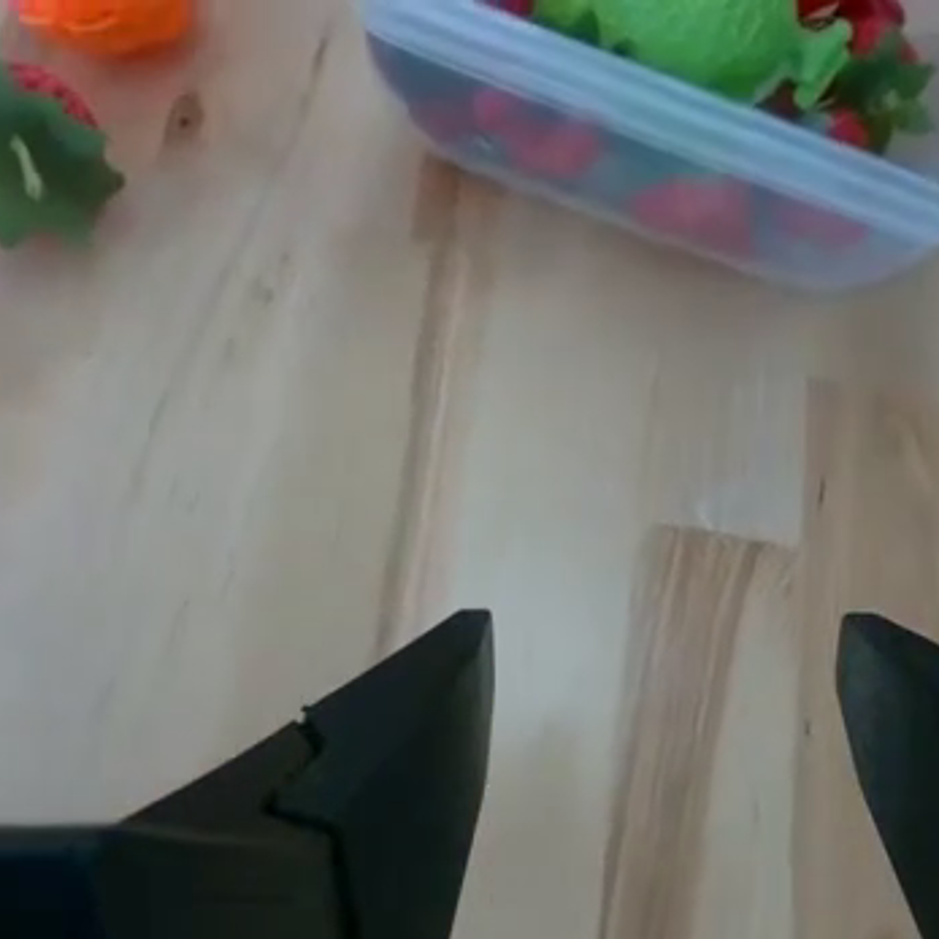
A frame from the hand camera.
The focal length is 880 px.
the green leafy cap near (12, 150) lateral offset from jaws - left: 5.2 inches
fingertip plane to the green leafy cap near (12, 150) - 4.0 inches
Wrist-cam up/down from the tool axis toward the green leafy cap near (12, 150) - up
